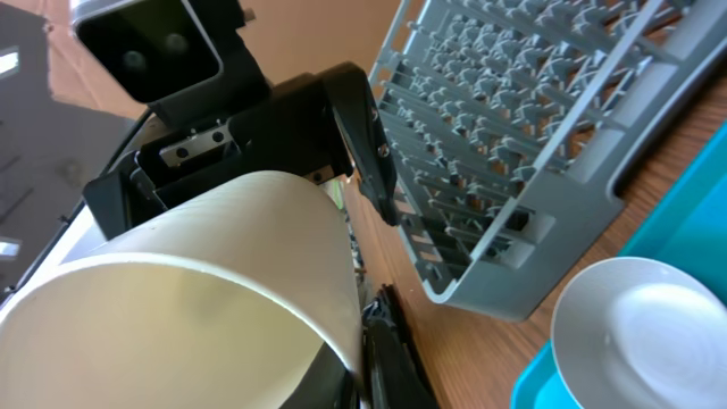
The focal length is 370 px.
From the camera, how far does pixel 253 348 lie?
0.379ft

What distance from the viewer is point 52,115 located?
2605 millimetres

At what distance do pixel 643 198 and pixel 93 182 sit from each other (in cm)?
38.9

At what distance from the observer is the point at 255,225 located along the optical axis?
7.8 cm

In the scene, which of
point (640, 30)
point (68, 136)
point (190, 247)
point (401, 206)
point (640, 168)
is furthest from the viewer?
point (68, 136)

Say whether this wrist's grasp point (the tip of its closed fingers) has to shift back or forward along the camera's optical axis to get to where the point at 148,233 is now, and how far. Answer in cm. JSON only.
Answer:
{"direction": "back", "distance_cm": 2.7}

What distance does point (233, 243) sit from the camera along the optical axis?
0.07m

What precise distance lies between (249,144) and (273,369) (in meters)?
0.11

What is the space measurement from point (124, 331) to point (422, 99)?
628mm

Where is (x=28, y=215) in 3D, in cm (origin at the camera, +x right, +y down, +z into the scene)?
(-242.7, 9.1, 267.1)

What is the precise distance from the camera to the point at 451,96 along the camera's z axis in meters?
0.58

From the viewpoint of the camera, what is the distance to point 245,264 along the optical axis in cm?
6.4

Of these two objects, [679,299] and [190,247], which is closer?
[190,247]

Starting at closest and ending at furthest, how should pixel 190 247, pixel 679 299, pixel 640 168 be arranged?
pixel 190 247
pixel 679 299
pixel 640 168

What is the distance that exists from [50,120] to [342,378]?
3426 mm

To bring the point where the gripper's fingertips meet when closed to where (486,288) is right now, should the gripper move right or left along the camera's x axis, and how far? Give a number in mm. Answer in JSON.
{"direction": "right", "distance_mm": 120}

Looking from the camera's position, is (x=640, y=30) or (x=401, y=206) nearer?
(x=640, y=30)

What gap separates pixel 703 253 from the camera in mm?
263

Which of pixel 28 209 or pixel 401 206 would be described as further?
pixel 28 209

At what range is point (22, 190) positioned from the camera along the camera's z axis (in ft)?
8.64

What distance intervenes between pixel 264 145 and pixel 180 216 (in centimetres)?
11.7

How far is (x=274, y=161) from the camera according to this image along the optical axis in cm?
19.6

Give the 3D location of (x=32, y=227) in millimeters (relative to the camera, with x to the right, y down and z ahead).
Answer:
(-2421, 183, 2692)

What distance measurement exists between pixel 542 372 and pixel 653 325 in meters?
0.11

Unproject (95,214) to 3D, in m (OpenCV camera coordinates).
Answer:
(-0.111, 0.005, 0.153)

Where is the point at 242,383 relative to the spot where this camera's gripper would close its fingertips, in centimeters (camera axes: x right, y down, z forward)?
(-3.5, 1.9, 1.4)

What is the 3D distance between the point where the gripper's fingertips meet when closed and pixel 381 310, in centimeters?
53.1
